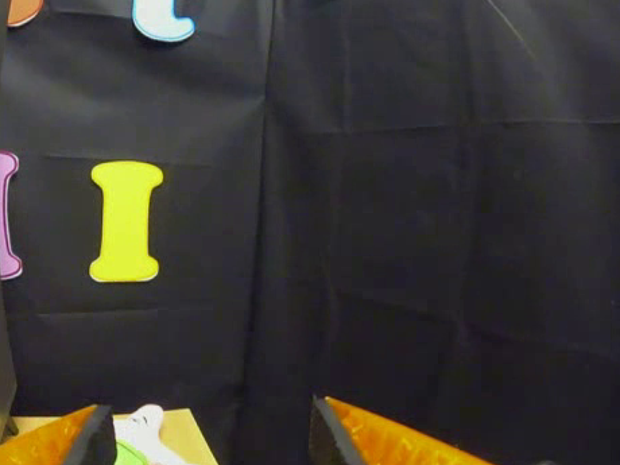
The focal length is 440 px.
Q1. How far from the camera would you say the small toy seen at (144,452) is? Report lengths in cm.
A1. Somewhere near 57.1 cm.

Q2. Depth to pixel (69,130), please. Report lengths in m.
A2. Approximately 0.828 m.

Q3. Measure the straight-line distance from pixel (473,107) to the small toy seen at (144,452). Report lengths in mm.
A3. Somewhere around 863 mm.

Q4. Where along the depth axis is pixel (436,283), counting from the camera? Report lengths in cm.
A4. Looks like 78.8 cm.

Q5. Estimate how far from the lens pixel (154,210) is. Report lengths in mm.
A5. About 977 mm from the camera.

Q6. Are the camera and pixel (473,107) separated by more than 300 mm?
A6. Yes

